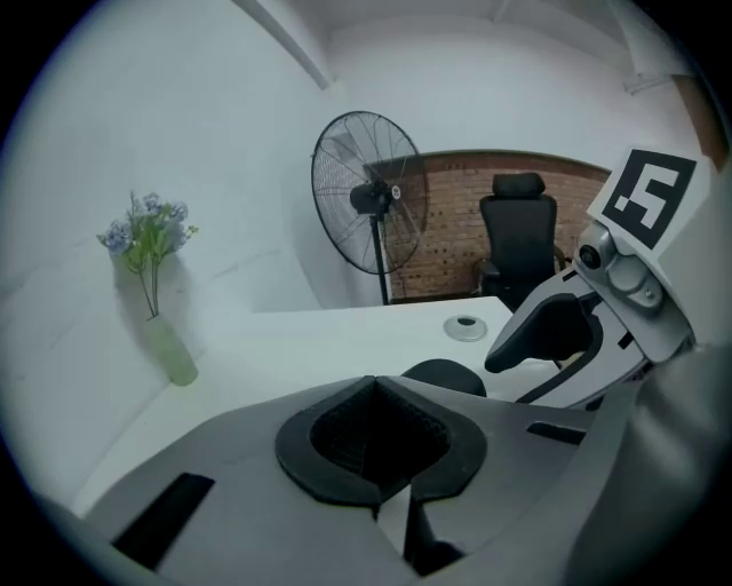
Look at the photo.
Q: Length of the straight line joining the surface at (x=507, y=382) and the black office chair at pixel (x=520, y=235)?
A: About 112.8 cm
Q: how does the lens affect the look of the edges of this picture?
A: dark corners with fisheye distortion
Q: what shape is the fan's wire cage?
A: round
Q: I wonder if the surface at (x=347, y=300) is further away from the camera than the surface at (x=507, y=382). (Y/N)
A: Y
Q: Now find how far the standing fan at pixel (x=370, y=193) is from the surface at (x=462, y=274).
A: About 134.1 cm
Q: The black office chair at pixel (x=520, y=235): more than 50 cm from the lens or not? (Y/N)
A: Y
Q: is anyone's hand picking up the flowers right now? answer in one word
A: no
